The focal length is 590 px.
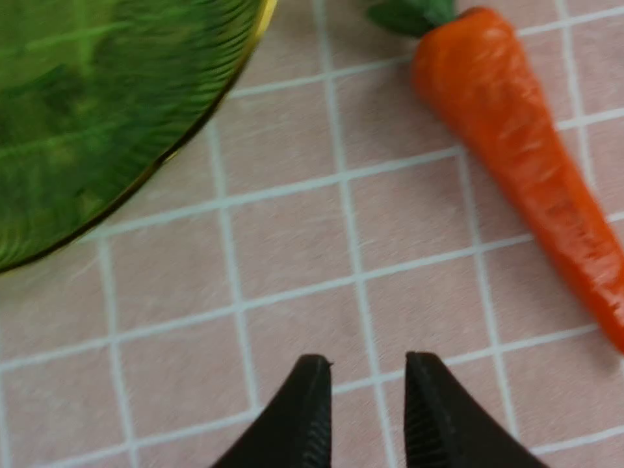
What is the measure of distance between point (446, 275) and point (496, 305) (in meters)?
0.023

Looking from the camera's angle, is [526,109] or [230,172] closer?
[526,109]

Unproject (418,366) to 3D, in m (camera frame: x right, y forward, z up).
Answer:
(0.019, 0.106, -0.024)

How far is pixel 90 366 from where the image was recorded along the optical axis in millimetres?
244

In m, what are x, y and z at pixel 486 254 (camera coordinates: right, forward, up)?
(0.070, 0.234, -0.008)

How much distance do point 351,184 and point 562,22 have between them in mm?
109

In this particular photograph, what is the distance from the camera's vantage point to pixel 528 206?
0.217 meters

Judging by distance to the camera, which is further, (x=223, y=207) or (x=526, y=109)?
(x=223, y=207)

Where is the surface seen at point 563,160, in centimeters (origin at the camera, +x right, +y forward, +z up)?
(9.3, 21.3, 2.7)

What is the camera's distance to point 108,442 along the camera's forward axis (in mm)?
240

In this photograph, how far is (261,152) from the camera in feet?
0.803

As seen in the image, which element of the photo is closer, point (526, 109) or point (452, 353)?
point (526, 109)

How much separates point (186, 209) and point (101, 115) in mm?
49

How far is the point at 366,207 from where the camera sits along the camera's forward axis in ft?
0.788

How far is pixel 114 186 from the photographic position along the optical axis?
0.728 ft

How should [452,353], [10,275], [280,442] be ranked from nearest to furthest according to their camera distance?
1. [280,442]
2. [452,353]
3. [10,275]

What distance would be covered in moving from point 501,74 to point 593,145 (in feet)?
0.180

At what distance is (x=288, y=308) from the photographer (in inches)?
9.42

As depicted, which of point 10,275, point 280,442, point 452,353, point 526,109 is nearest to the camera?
point 280,442

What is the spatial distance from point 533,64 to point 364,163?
0.264 feet

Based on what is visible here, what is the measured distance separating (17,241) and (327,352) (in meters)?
0.121

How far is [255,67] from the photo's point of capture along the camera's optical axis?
0.815 feet

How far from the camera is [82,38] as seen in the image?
0.799ft
